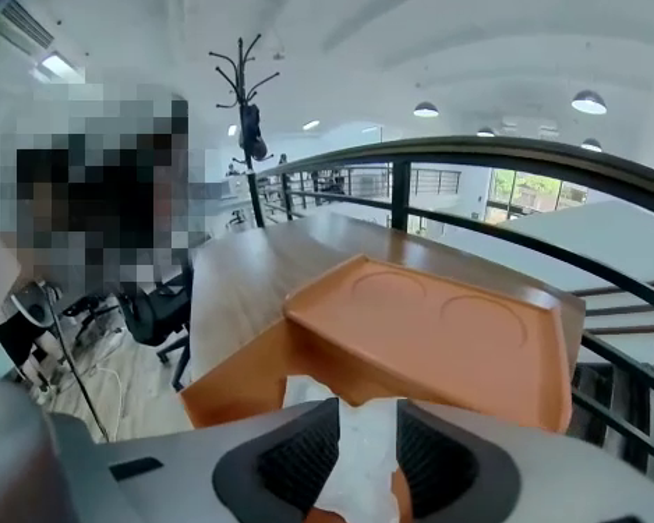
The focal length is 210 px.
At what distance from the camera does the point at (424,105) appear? 443 centimeters
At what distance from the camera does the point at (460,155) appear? 49 centimeters
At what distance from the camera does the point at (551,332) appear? 12 centimeters
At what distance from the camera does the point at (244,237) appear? 78 centimeters
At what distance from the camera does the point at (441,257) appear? 48 centimeters
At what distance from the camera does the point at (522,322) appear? 14 centimeters
